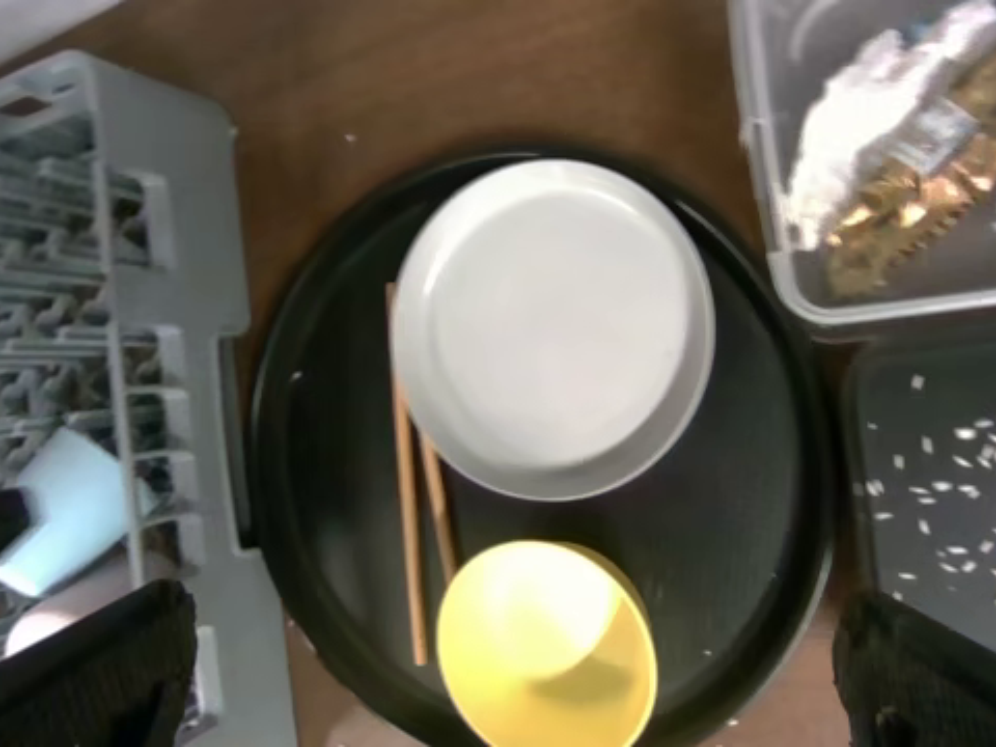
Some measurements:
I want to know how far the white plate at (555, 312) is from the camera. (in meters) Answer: About 0.388 meters.
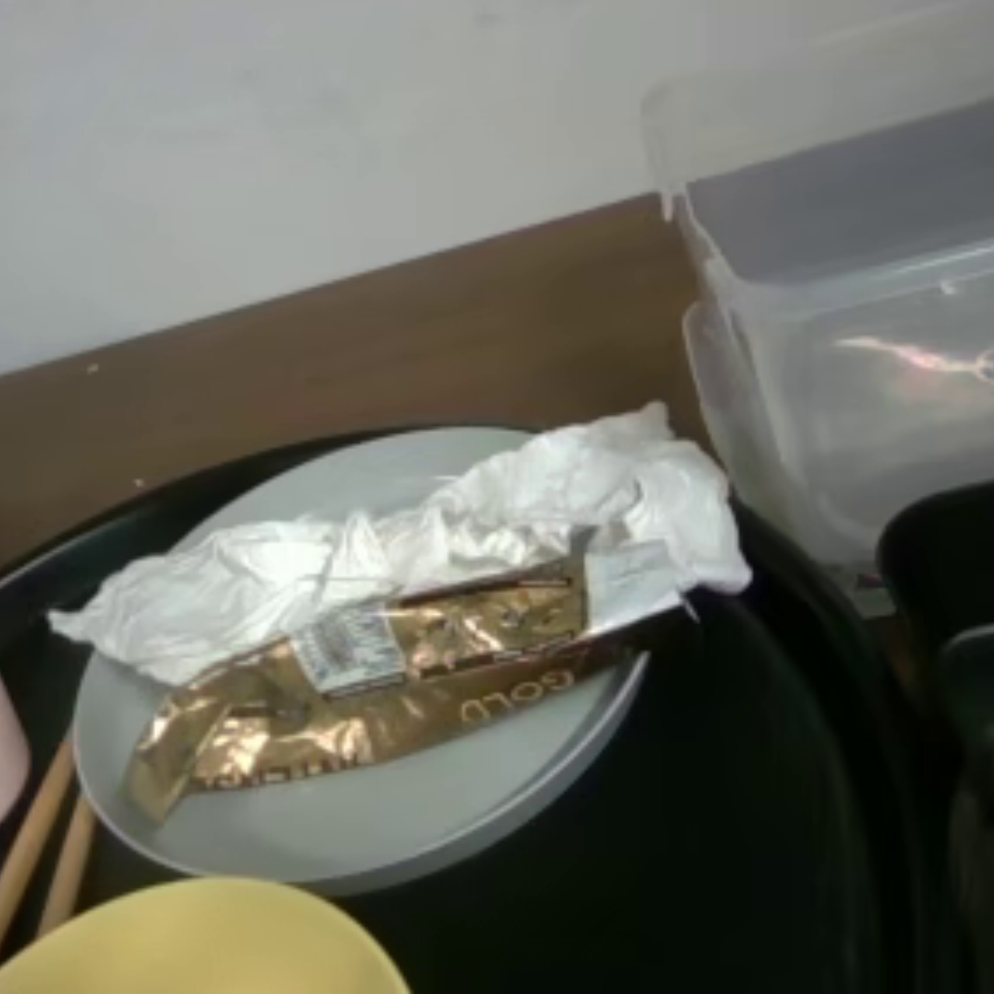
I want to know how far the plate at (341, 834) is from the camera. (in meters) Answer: About 0.305 meters.
